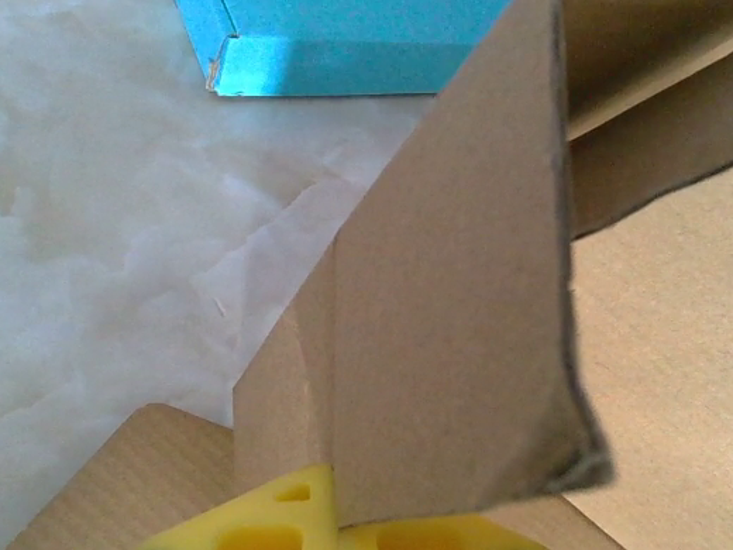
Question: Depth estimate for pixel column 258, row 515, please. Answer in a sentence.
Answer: Pixel column 258, row 515 appears at a camera distance of 7.2 centimeters.

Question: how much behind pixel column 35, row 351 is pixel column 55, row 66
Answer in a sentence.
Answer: Pixel column 55, row 66 is more remote from the camera than pixel column 35, row 351 by 4.3 centimeters.

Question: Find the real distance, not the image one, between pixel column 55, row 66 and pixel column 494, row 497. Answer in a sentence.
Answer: Pixel column 494, row 497 lies at a distance from pixel column 55, row 66 of about 21.7 centimeters.

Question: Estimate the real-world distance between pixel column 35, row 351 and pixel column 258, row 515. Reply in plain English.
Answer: Straight-line distance, pixel column 35, row 351 to pixel column 258, row 515: 11.6 centimeters.

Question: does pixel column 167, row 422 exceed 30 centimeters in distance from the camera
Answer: No

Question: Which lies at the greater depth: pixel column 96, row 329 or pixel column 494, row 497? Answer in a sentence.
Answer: Given pixel column 96, row 329 and pixel column 494, row 497, the farther one from the lens is pixel column 96, row 329.

